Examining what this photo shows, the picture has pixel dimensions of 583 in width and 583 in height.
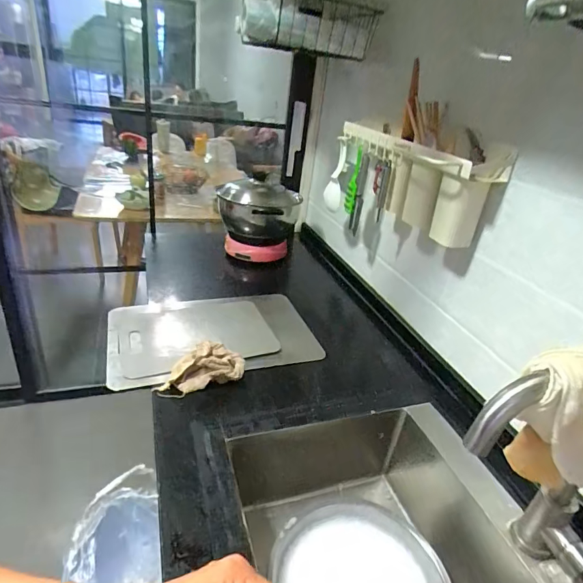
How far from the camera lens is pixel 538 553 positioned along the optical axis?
21.45 inches

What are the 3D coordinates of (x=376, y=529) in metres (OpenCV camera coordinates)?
(0.140, 0.392, 0.670)

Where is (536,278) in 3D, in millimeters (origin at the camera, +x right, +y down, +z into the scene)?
(376, -19, 624)

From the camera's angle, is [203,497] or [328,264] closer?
[203,497]

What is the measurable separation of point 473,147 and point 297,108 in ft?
2.598

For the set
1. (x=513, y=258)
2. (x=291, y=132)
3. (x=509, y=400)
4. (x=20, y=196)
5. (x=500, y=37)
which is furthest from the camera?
(x=20, y=196)

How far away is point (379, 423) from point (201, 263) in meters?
0.746

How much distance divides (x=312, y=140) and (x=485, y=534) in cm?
121.8

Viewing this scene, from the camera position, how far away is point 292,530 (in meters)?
0.647

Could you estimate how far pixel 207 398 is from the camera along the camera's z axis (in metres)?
0.735

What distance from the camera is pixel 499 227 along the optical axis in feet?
2.310

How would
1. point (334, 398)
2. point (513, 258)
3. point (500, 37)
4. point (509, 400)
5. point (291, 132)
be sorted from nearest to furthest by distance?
point (509, 400) → point (513, 258) → point (334, 398) → point (500, 37) → point (291, 132)

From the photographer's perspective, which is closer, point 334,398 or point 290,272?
point 334,398

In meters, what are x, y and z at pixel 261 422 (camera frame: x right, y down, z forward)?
(-0.052, 0.229, 0.708)

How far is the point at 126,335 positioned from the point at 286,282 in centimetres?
50.4

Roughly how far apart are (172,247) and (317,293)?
505 mm

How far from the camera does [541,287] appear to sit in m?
0.615

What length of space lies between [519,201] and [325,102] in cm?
81.7

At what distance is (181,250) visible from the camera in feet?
4.301

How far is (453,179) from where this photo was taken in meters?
0.713

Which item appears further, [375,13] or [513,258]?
[375,13]

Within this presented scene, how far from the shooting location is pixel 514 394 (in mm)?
361

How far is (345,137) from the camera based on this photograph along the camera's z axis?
1.002 meters
